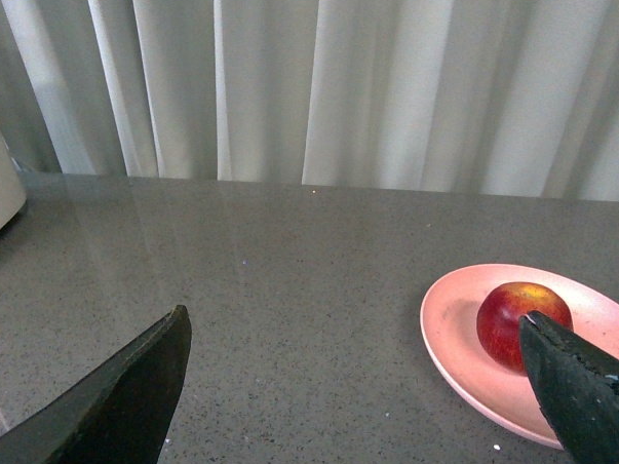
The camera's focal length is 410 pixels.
Find which of pixel 213,372 and pixel 604,38 lies farther from the camera.
Answer:
pixel 604,38
Check whether the distance from the camera to pixel 259,426 is below 8.4in. Reply YES or NO.
Answer:
NO
What's the camera's distance to pixel 59,341, in inches? A rough figure will do.
Answer:
16
